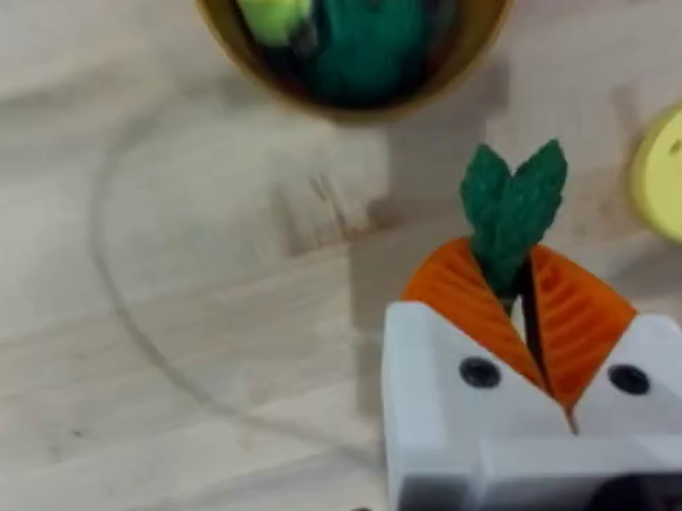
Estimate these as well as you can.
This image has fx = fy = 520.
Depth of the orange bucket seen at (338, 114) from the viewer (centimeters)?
Somewhere near 24 centimeters.
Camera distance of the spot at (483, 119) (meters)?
Depth: 0.32 meters.
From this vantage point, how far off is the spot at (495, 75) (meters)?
Roughly 0.32 meters.
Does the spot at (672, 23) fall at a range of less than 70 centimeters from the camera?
Yes.
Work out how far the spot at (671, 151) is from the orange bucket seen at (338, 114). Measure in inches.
About 9 inches, straight-line.
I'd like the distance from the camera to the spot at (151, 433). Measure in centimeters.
I'd estimate 35 centimeters.
